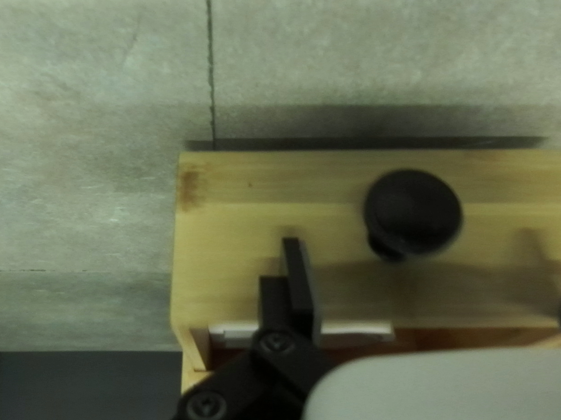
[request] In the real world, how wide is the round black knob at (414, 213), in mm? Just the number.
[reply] 32
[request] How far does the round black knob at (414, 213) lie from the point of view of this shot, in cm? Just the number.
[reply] 16.0
